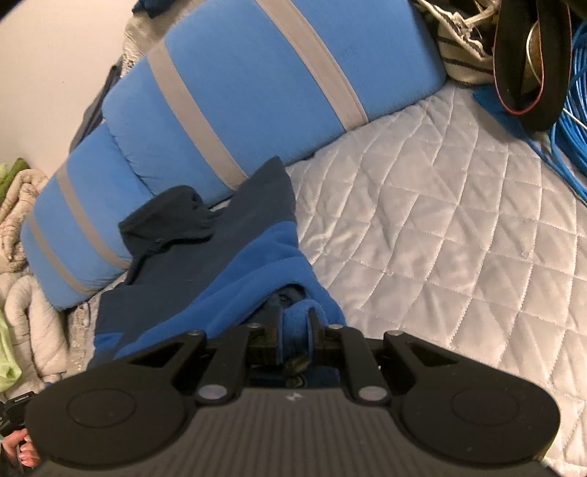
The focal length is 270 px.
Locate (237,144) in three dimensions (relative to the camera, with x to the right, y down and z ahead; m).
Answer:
(-0.087, -0.167, 0.418)

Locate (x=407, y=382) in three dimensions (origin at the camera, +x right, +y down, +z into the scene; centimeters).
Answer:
(3.2, 3.7, 6.3)

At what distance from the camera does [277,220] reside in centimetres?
32.7

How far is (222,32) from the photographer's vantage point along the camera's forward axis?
1.032 feet

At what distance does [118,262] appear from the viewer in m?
0.582

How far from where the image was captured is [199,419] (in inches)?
1.80

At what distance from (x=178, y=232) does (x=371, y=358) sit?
420 mm

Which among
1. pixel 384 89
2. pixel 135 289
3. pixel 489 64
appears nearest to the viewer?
pixel 489 64

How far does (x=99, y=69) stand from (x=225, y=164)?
24.99 inches

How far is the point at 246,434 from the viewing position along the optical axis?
4.3 centimetres

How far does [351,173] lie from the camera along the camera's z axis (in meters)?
0.336

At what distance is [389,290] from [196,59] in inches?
16.87

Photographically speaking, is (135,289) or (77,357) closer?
(135,289)

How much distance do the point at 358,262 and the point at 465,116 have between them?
25.8cm

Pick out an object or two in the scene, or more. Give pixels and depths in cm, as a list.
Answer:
- fleece (206, 257): 38.5 cm

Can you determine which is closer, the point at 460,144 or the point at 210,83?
the point at 460,144

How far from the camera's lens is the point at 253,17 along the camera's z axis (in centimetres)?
29.7

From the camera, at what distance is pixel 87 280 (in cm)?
60.2
